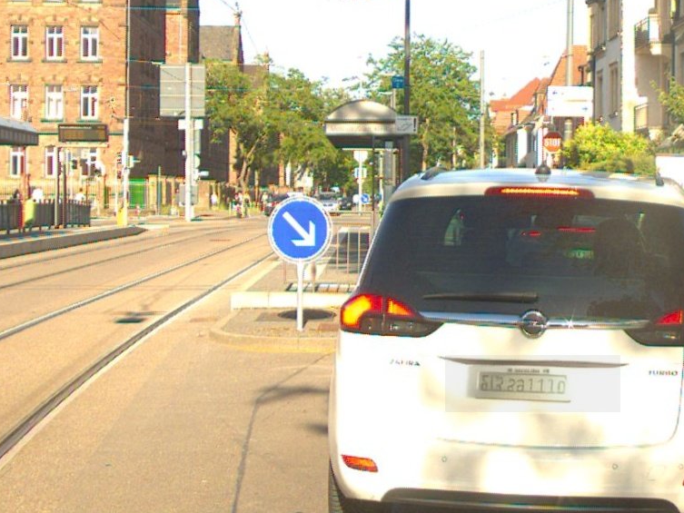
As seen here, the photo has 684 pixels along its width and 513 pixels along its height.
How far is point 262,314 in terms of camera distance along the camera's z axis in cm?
1707

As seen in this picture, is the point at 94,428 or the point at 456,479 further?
the point at 94,428

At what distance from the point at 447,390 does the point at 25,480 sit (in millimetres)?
3154

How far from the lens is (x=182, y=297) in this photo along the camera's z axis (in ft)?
72.1

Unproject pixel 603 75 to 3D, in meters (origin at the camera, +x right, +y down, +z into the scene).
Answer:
(12.86, -8.48, 71.20)

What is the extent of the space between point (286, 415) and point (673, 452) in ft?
16.1

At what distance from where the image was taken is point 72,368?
13.2 metres

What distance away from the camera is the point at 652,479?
5694 mm

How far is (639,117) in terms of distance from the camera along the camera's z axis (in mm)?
65893

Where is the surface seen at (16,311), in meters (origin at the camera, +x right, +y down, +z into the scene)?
(-4.17, 0.67, 19.46)

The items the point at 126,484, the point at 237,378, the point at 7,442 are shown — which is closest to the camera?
the point at 126,484

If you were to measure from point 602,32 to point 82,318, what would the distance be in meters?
58.2

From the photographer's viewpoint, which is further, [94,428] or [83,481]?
[94,428]

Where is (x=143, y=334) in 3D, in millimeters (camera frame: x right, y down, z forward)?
(-2187, 825, 16678)

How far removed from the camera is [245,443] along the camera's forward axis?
922 centimetres

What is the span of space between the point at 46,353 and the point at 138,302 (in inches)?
250

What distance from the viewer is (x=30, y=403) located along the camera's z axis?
11.1 meters

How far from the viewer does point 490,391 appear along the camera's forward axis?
19.5 ft

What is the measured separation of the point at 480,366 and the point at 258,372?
7.16 m

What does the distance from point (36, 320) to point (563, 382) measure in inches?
520

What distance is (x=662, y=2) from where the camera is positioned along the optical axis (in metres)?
64.9

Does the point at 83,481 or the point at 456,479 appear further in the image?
the point at 83,481

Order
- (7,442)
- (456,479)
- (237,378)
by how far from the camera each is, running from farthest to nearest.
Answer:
(237,378), (7,442), (456,479)
